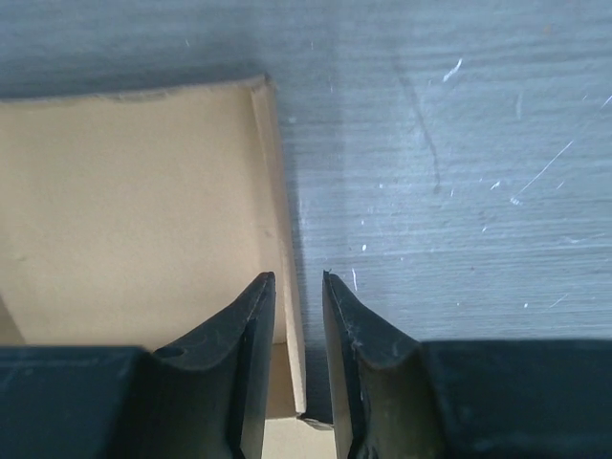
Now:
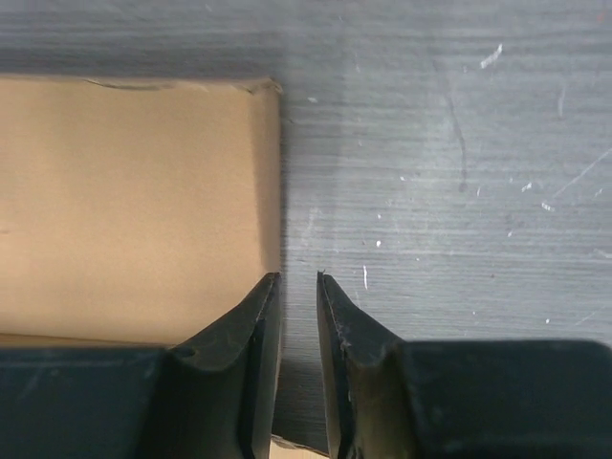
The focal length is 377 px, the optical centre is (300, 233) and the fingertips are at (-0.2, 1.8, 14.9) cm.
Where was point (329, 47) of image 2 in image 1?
[305, 71]
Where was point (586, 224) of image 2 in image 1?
[552, 214]
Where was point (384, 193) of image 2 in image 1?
[366, 201]
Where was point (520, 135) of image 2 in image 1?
[485, 138]
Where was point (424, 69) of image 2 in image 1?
[392, 85]
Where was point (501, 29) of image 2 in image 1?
[459, 45]
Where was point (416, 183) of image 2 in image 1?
[394, 189]
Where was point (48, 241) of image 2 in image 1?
[63, 263]
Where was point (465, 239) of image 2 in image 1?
[444, 237]
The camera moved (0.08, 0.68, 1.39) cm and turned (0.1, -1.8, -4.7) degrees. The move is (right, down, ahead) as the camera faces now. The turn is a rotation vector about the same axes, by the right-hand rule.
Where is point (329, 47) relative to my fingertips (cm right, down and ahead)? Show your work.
Match in image 1: (305, 71)
Lens distortion: small
Corrected for the turn = (305, 71) rotated by (-0.1, 1.8, 4.7) degrees = (330, 73)
Disparity in y = 73 − 47 = 26 px
Pixels from centre = 73 − 233 = -160 px
Depth = (focal length × move down − pixels from centre × move ahead) ÷ disparity = (377 × 0.68 − (-160) × 1.39) ÷ 26 = (256.36 − (-222.4)) ÷ 26 = 478.76 ÷ 26 = 18.4 cm
Right of the camera = (x − centre x) × depth ÷ focal length = (329 − 300) × 18.4 ÷ 377 = 1.4 cm
Down from the camera = (y − centre y) × depth ÷ focal length = (47 − 233) × 18.4 ÷ 377 = -9.1 cm
From the fingertips = (right, down, depth) − fingertips = (1.4, -9.1, 18.4) − (-0.2, 1.8, 14.9) = (1.6, -10.9, 3.5) cm
Between the fingers? no
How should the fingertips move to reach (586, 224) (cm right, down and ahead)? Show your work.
Match in image 1: (552, 214)
Lens distortion: small
Corrected for the turn = (552, 214) rotated by (-0.1, 1.8, 4.7) degrees = (570, 236)
Disparity in x = 570 − 586 = -16 px
Pixels from centre = 570 − 300 = 270 px
Depth = (focal length × move right − pixels from centre × move ahead) ÷ disparity = (377 × 0.08 − 270 × 1.39) ÷ (-16) = (30.16 − 375.3) ÷ (-16) = -345.14 ÷ (-16) = 21.6 cm
Right of the camera ≈ 16.6 cm
Down from the camera ≈ -0.6 cm
From the fingertips = (right, down, depth) − fingertips = (16.6, -0.6, 21.6) − (-0.2, 1.8, 14.9) = (16.8, -2.4, 6.7) cm
Between the fingers? no
